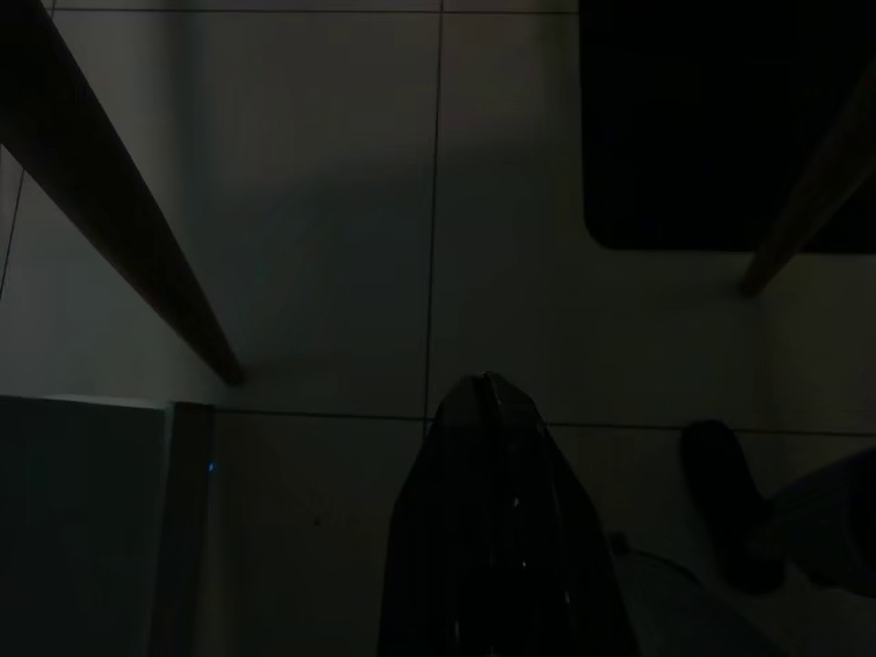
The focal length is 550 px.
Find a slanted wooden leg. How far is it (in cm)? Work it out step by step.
Location: (843, 160)
Endpoints: (803, 173), (846, 199)
Size in pixels = √((846 − 803)² + (199 − 173)²) = 50 px
True size ≈ 4.3 cm
Distance from the camera = focal length × true size / size in pixels = 550 × 4.3 / 50 = 47.3 cm
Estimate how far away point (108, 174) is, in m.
0.298
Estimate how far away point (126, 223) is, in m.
0.333
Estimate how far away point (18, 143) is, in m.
0.253
